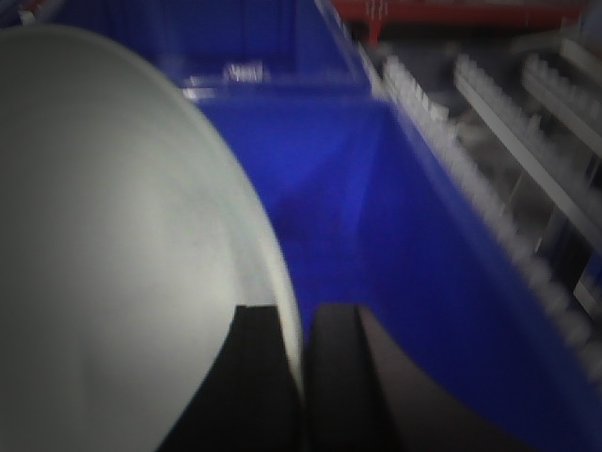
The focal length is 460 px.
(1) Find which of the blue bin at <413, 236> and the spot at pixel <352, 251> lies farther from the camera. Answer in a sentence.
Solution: Comparing the spot at pixel <352, 251> and the blue bin at <413, 236>, the more distant object is the spot at pixel <352, 251>.
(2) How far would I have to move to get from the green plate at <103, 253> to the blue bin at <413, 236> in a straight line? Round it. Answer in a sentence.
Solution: The segment joining the green plate at <103, 253> and the blue bin at <413, 236> has a length of 0.26 m.
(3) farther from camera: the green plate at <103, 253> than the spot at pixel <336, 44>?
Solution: No.
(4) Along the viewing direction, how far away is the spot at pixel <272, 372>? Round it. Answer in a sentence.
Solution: The camera is separated from the spot at pixel <272, 372> by 0.09 m.
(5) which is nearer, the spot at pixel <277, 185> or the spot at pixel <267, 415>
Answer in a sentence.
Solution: Of the two, the spot at pixel <277, 185> and the spot at pixel <267, 415>, the one nearest the camera is the spot at pixel <267, 415>.
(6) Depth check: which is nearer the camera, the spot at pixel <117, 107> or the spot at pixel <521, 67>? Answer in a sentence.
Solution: Between the spot at pixel <117, 107> and the spot at pixel <521, 67>, the one more in the foreground is the spot at pixel <117, 107>.
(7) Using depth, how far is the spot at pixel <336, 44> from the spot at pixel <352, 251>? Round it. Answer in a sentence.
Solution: The spot at pixel <336, 44> and the spot at pixel <352, 251> sit about 0.23 m from each other.
